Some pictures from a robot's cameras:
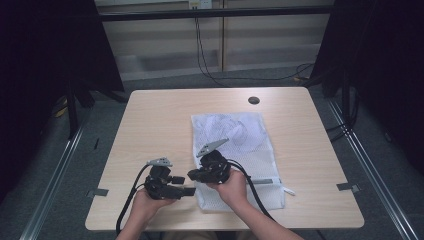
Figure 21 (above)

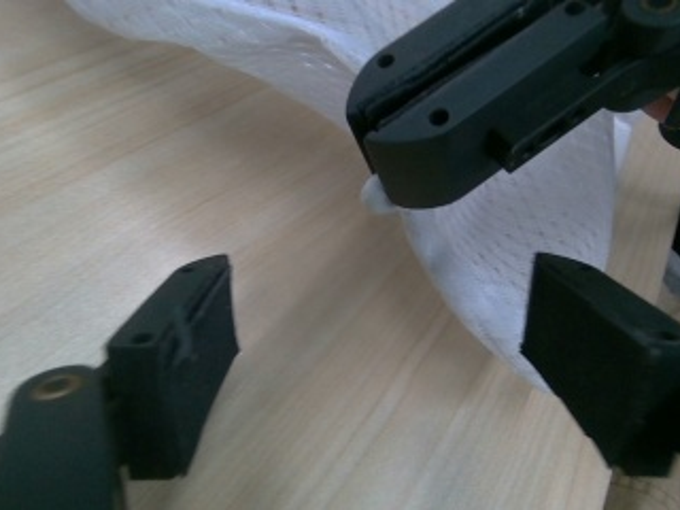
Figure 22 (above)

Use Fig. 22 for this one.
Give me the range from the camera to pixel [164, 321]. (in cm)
6.9 cm.
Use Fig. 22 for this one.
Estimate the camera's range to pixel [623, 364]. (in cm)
6.8 cm.
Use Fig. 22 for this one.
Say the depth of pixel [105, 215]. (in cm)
12.6 cm.
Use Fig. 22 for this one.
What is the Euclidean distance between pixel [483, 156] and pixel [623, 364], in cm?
3.9 cm.
